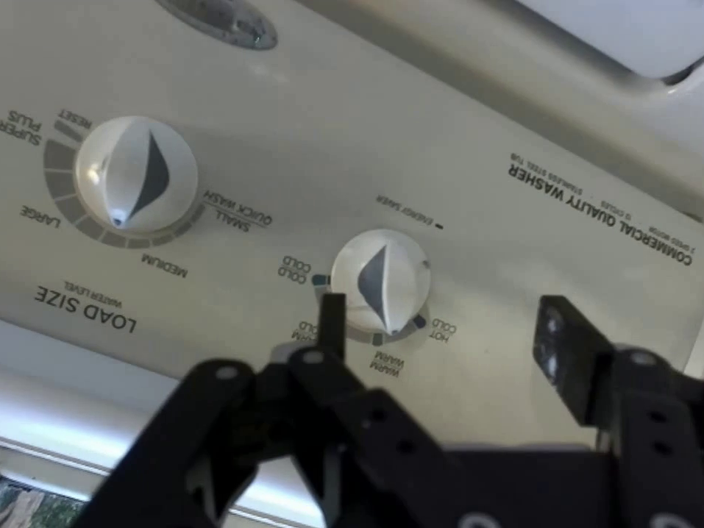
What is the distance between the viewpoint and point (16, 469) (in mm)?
378

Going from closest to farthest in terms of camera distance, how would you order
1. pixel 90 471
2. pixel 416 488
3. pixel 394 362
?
pixel 416 488 → pixel 394 362 → pixel 90 471

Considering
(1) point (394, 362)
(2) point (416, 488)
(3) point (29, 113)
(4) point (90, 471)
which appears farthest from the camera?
(4) point (90, 471)

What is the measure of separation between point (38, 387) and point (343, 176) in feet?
0.42

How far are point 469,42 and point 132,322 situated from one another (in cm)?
17.6

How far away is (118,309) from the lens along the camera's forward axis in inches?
7.62

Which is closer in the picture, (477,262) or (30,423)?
(30,423)

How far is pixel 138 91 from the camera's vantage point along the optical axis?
185mm

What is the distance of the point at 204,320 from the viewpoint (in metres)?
0.20

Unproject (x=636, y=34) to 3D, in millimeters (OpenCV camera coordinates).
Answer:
(111, -90, 214)

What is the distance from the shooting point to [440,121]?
0.22m

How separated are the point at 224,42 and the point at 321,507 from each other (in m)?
0.16

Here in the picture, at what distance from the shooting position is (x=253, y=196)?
7.78 inches

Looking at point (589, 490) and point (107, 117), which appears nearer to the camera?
point (589, 490)

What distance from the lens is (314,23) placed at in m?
0.20

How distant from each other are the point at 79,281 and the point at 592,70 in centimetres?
22.2

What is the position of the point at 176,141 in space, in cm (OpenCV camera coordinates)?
(-6.1, -4.2, 18.6)

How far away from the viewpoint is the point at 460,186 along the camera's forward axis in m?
0.22

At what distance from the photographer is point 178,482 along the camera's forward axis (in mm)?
84

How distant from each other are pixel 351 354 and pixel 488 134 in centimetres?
10.5

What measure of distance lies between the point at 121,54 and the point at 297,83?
6.1 cm

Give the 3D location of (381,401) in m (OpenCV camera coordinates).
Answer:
(0.005, 0.025, 0.098)

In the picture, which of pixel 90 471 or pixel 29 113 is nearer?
pixel 29 113
